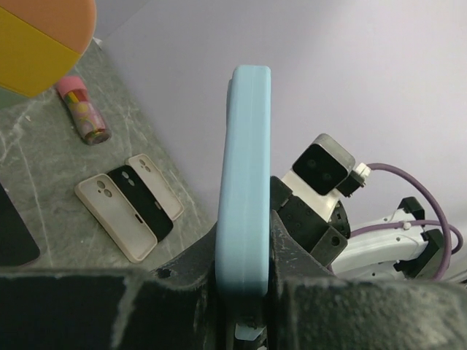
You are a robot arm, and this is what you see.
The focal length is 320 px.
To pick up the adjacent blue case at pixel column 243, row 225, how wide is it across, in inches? 0.5
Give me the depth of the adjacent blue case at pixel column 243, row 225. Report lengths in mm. 73
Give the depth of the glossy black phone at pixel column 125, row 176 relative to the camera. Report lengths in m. 0.580
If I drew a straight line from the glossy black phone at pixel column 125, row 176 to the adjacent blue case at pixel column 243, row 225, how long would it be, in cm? 56.9
